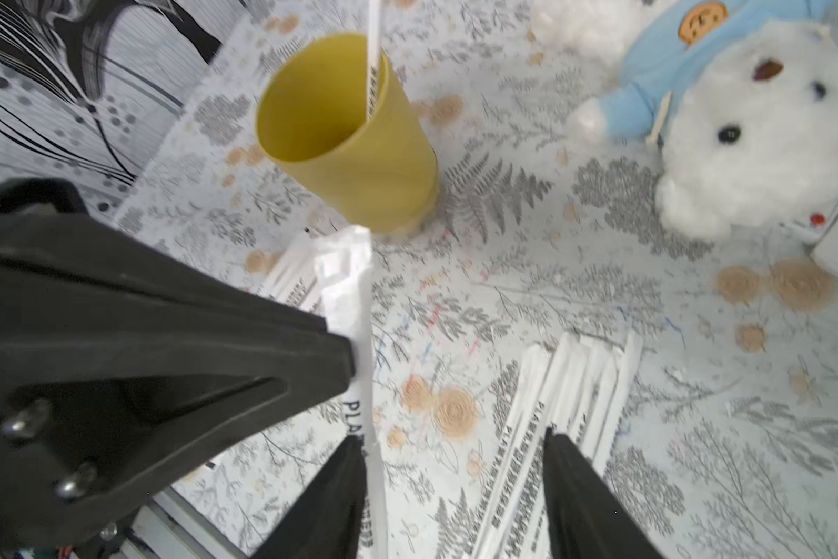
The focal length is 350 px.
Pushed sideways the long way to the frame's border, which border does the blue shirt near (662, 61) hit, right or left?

left

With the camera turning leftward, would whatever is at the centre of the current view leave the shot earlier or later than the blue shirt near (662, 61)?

later

